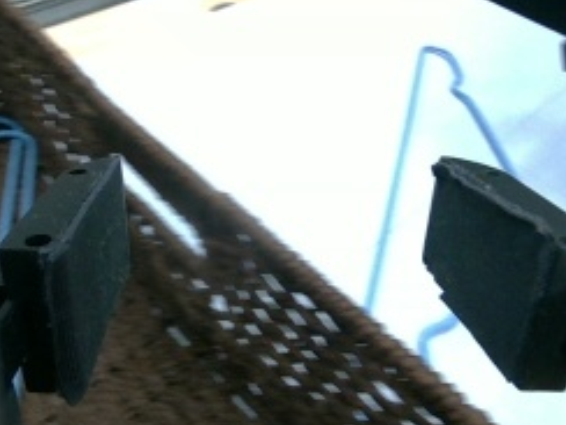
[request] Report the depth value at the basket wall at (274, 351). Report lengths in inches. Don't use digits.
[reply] Eight inches.
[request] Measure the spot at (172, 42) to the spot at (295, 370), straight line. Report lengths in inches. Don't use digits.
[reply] Fifteen inches.
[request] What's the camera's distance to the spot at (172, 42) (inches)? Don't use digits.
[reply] Nineteen inches.
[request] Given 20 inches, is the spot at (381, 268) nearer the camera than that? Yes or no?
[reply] Yes.
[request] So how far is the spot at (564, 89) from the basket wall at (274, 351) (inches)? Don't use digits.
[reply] Seventeen inches.
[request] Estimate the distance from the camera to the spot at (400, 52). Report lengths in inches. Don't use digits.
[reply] Twenty inches.
